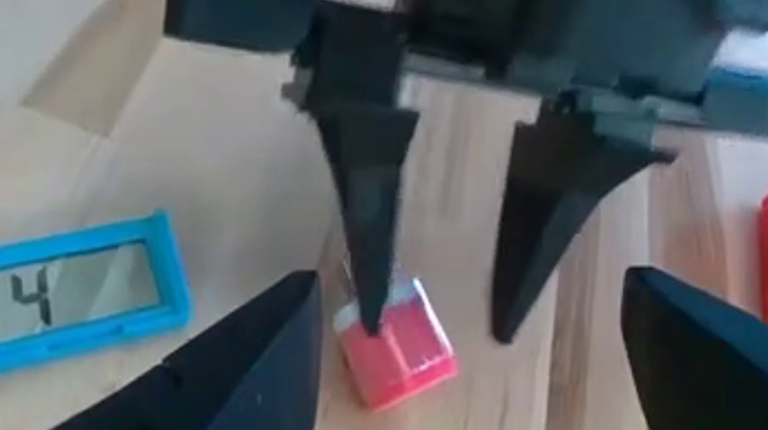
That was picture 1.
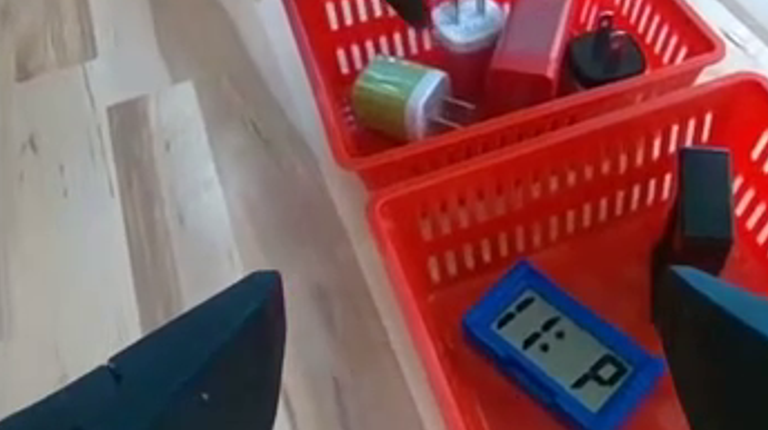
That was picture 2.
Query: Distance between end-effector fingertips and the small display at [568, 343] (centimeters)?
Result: 15.1 centimeters.
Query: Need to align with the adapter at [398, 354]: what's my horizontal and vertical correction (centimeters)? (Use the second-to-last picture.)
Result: Left: 1.7 centimeters, down: 7.9 centimeters.
